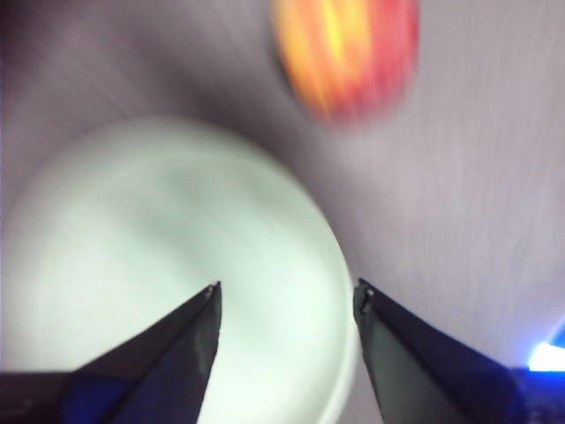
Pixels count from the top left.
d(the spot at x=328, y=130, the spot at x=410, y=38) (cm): 8
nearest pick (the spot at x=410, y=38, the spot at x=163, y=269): spot at x=410, y=38
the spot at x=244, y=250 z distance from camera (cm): 25
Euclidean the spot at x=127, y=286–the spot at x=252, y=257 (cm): 8
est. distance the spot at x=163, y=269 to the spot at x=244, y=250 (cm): 5
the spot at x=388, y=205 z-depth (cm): 25
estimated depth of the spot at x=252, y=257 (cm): 25
